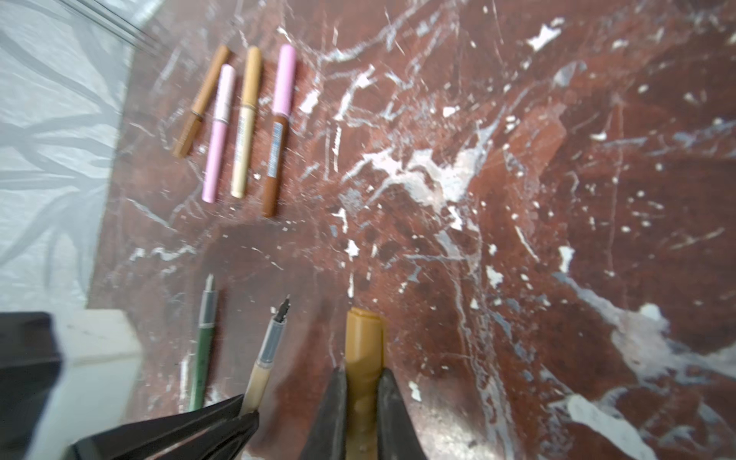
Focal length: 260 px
The distance from the green pen at 203,342 to the gold cap at 364,338 is 0.208 m.
Relative to the camera, the tan pen at 266,350 sits at a depth of 0.164 m.
The range offset of the green pen at 203,342 beyond the gold cap at 364,338 is 0.143 m.
